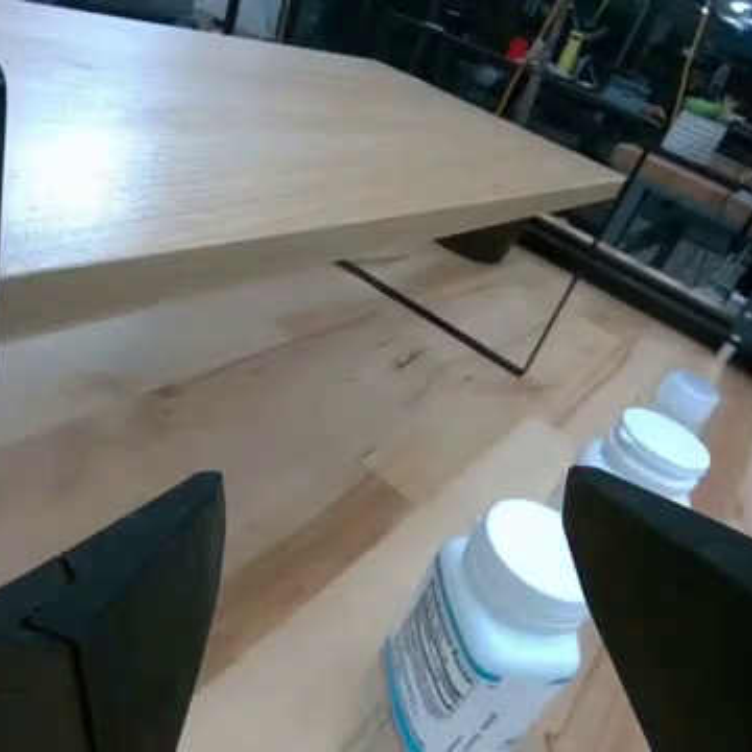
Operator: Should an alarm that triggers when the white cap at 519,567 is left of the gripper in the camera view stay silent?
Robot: Yes
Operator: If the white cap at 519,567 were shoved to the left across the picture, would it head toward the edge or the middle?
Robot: The middle
